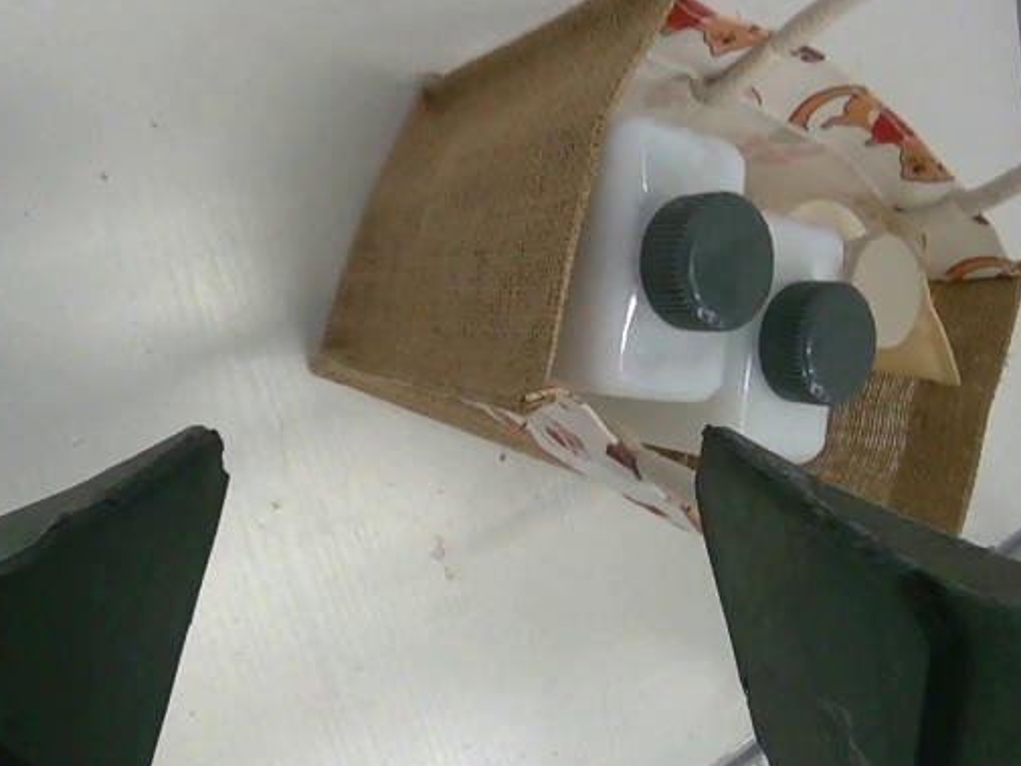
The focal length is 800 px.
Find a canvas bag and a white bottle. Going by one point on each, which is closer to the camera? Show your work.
Canvas bag: pixel (449, 298), depth: about 25.9 cm
White bottle: pixel (674, 247), depth: about 19.2 cm
Compare the depths: 19.2 < 25.9
Answer: white bottle
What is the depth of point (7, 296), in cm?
27.4
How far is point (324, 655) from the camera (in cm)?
34.0
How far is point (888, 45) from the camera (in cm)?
50.2
